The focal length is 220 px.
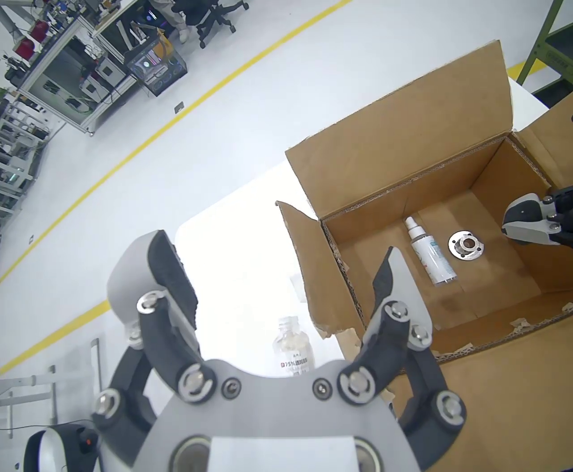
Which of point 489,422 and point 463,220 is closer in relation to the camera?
point 489,422

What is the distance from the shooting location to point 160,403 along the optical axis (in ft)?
3.878

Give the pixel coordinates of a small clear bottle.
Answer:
[293, 346]

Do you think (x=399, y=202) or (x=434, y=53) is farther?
(x=434, y=53)

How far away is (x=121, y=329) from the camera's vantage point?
4.935ft

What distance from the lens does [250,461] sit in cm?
4.5

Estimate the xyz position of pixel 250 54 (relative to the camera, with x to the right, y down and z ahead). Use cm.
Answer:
(-26.9, -173.0, 192.8)

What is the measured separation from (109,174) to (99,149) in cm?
64.3

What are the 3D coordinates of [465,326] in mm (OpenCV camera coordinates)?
(304, 145, 329)

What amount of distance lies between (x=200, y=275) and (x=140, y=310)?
1.873ft

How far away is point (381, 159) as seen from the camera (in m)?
0.302

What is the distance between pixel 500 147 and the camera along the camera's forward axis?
0.964 feet

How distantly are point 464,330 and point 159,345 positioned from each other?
0.423m

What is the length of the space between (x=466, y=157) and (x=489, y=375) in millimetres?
287

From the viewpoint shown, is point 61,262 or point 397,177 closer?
point 397,177

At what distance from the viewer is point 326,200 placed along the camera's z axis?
13.19 inches

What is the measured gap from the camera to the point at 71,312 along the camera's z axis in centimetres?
178.8

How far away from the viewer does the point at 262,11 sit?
210.0 centimetres
